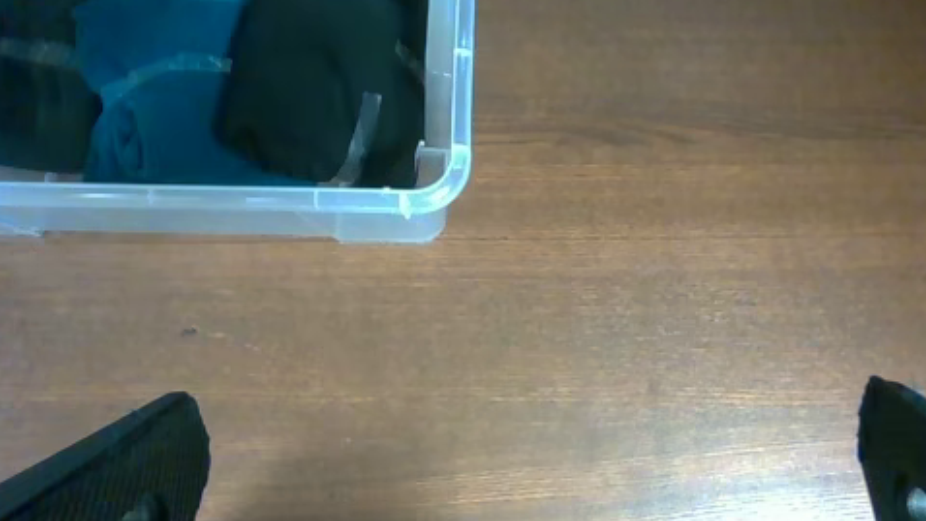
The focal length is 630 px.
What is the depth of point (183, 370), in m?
0.405
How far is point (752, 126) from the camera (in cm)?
48.3
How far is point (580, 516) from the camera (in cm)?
38.8
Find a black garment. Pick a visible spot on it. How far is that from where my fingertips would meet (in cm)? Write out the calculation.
Where the fingertips would meet: at (502, 428), depth ~ 9.5 cm
Black garment: at (26, 105), depth ~ 41.0 cm
Forward = object depth - fingertip depth = 41.0 - 9.5 = 31.5 cm
Right of the fingertips ~ -31.4 cm
Down from the fingertips ~ -9.5 cm
Total distance = sqrt(forward**2 + right**2 + down**2) = sqrt(31.5**2 + (-31.4)**2 + (-9.5)**2) = 45.5 cm
